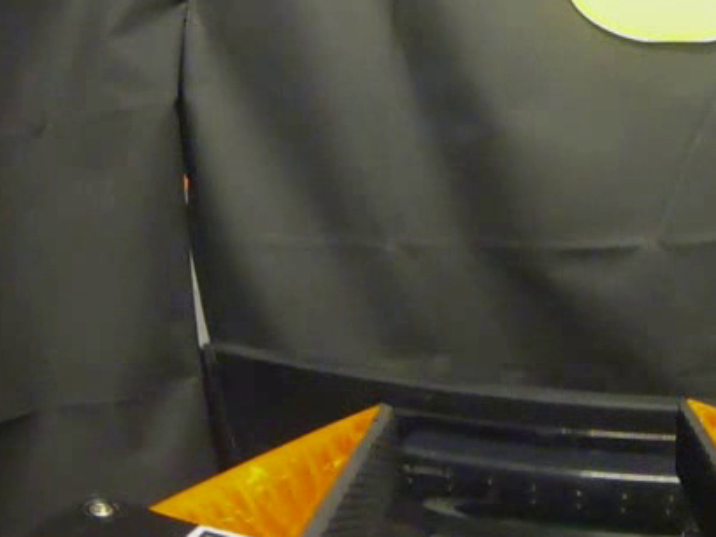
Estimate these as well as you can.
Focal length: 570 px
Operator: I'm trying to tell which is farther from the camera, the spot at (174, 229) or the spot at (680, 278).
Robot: The spot at (174, 229).
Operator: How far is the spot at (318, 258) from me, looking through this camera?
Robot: 72.0 centimetres.
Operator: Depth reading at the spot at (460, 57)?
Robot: 63.6 centimetres.
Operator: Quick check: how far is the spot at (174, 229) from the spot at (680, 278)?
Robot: 63.2 centimetres.
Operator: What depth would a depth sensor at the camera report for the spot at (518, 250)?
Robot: 67.1 centimetres.
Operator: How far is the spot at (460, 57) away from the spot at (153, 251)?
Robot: 46.7 centimetres.
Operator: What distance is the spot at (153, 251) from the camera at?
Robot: 69.3 centimetres.
